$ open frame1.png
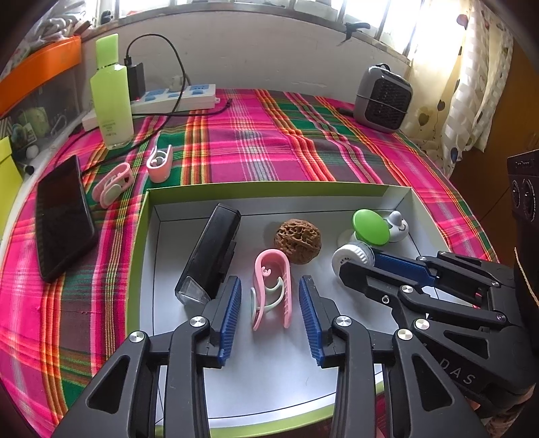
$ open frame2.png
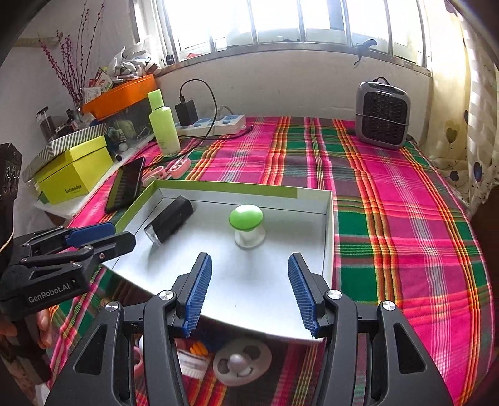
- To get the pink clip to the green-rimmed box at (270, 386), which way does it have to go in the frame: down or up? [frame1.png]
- Down.
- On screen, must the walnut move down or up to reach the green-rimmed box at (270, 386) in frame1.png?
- Down.
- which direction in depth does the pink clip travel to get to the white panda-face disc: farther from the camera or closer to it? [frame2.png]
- Closer.
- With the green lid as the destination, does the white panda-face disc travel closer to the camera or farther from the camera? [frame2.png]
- Farther.
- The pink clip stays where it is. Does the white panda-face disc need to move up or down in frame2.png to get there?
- Up.
